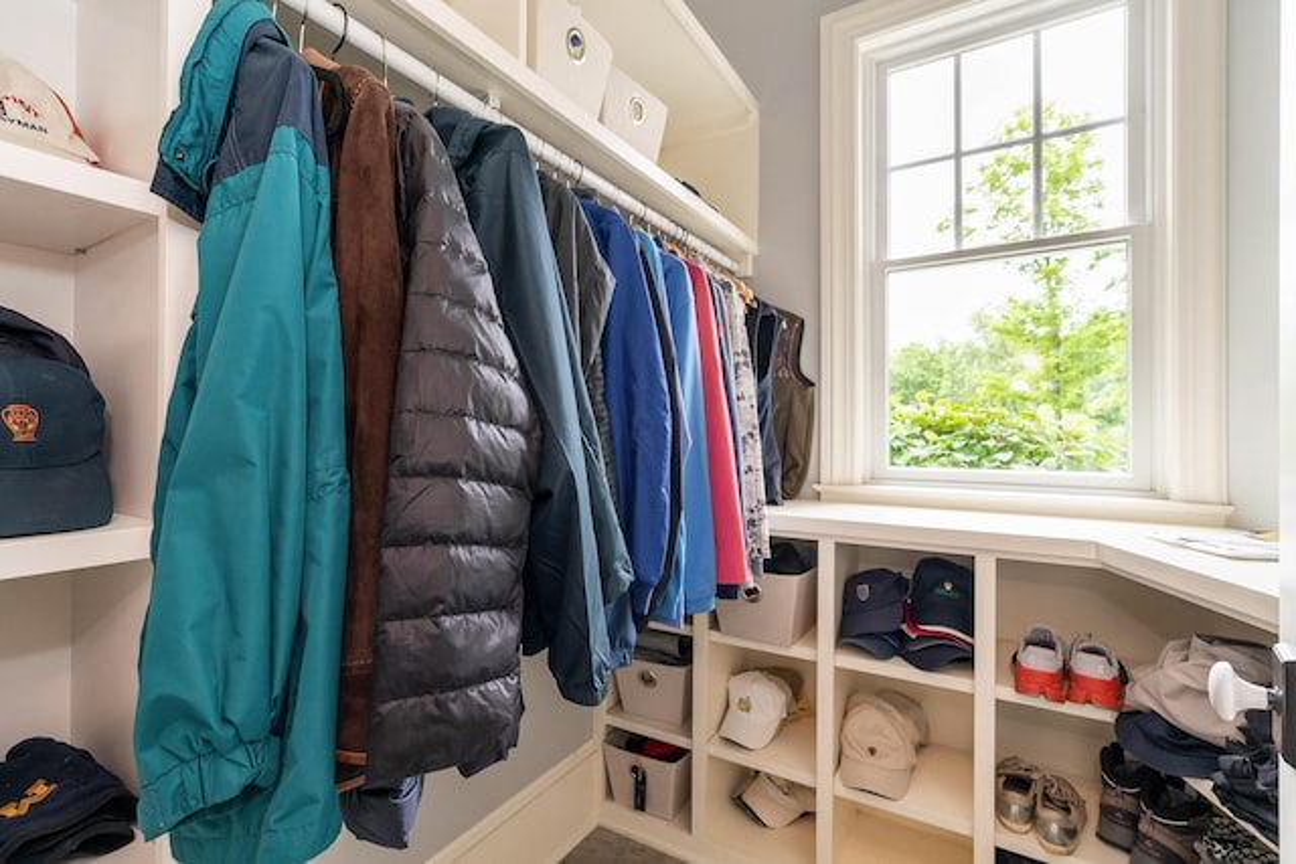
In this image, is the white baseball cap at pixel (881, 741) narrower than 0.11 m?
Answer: no
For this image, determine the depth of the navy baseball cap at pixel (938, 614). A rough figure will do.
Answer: around 1.3 m
